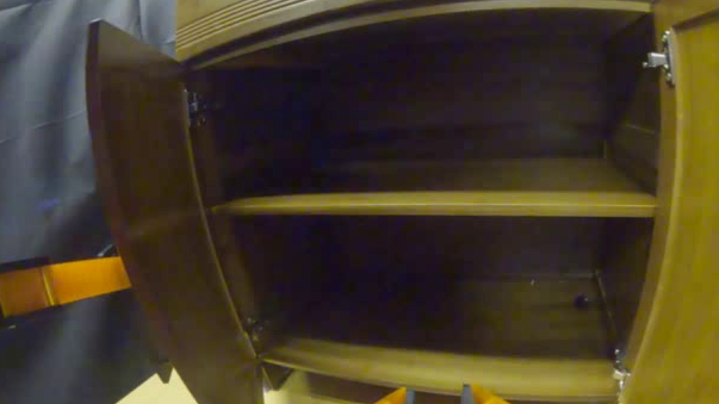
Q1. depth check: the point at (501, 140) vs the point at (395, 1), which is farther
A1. The point at (501, 140)

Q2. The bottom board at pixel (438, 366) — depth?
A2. Approximately 0.463 metres

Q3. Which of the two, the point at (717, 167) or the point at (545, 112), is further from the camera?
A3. The point at (545, 112)

